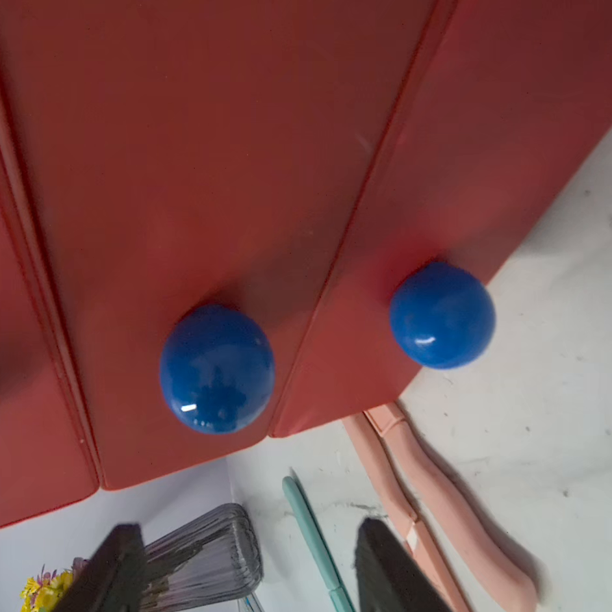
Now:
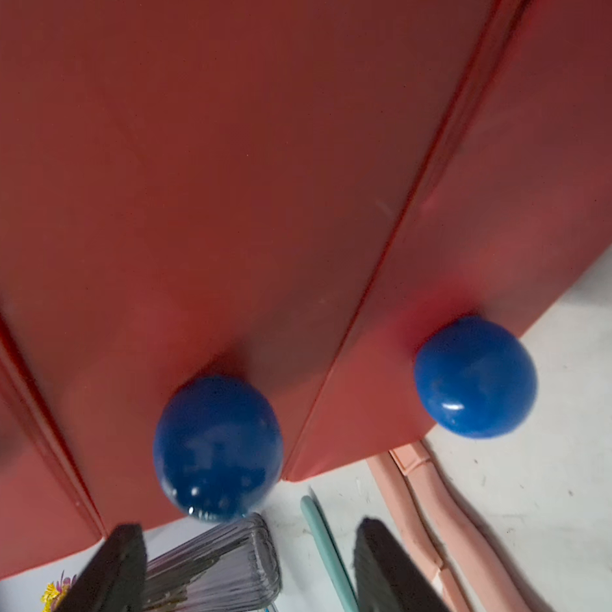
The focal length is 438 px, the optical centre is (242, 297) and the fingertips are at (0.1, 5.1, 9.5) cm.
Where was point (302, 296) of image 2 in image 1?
[292, 227]
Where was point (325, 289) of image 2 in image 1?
[312, 221]
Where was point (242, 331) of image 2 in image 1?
[240, 262]
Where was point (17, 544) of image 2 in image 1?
[26, 483]
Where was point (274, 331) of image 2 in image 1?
[267, 264]
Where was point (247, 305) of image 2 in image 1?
[245, 235]
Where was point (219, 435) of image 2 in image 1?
[220, 354]
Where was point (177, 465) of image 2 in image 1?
[182, 383]
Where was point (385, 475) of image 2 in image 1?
[363, 438]
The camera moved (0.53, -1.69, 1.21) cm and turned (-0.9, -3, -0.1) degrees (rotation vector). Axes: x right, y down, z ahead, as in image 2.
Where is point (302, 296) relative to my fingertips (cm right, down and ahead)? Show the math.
Match in image 1: (292, 227)
Lens distortion: small, but non-square pixels can throw off triangulation
Depth by eye ~ 9.1 cm
Right of the camera = (x - centre x) * depth / focal length = (302 - 242) * 9.1 / 438 = 1.2 cm
Down from the camera = (y - centre y) * depth / focal length = (296 - 297) * 9.1 / 438 = 0.0 cm
From the fingertips = (right, down, depth) - fingertips = (1.2, 0.0, 9.1) - (0.1, 5.1, 9.5) = (1.1, -5.1, -0.4) cm
Between the fingers? no
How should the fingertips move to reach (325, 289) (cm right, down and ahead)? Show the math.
Match in image 1: (312, 221)
Lens distortion: small, but non-square pixels can throw off triangulation
Depth by eye ~ 9.1 cm
Right of the camera = (x - centre x) * depth / focal length = (325 - 242) * 9.1 / 438 = 1.7 cm
Down from the camera = (y - centre y) * depth / focal length = (289 - 297) * 9.1 / 438 = -0.2 cm
From the fingertips = (right, down, depth) - fingertips = (1.7, -0.2, 9.1) - (0.1, 5.1, 9.5) = (1.6, -5.3, -0.4) cm
Between the fingers? no
